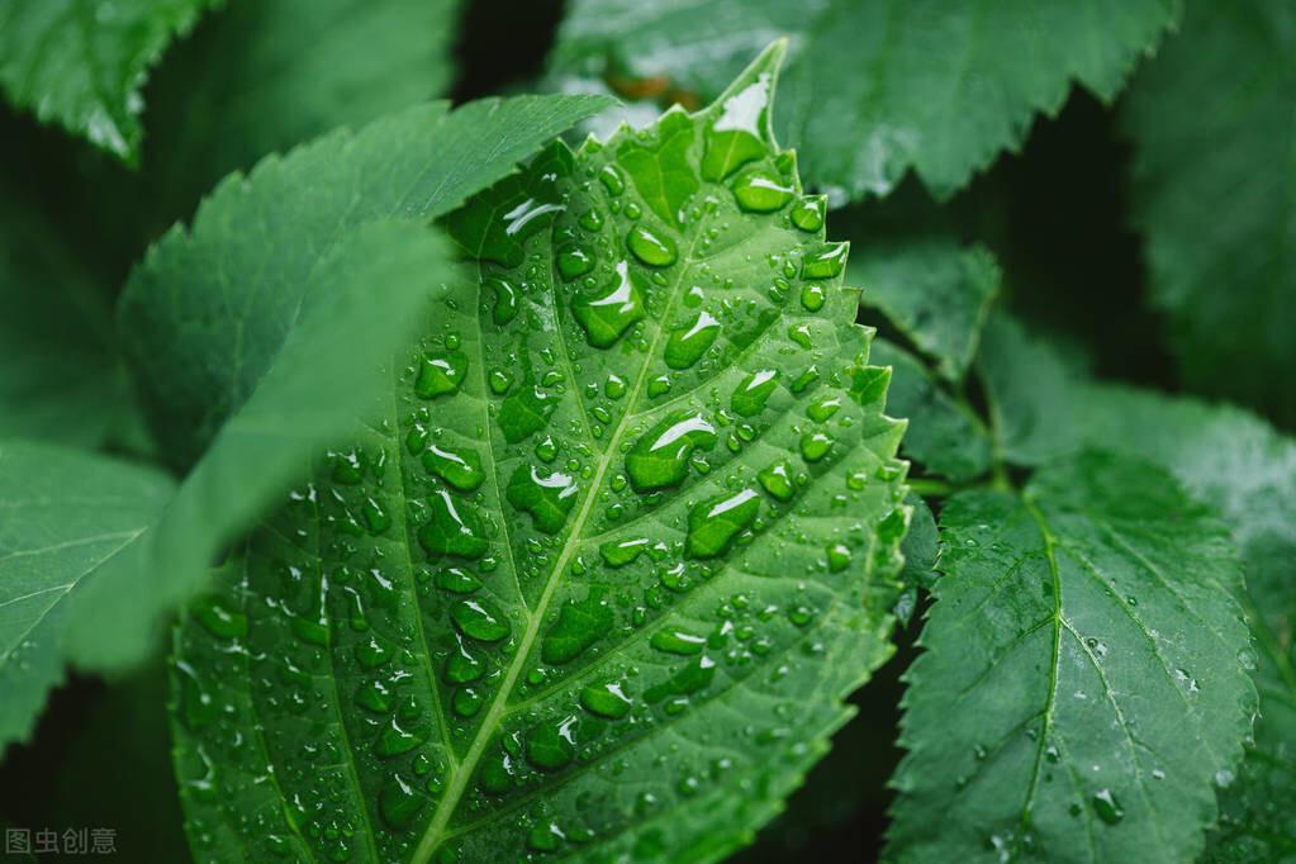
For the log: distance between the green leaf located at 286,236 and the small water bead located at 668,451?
I'd say 1.9 inches.
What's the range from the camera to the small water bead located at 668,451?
That's 5.1 inches.
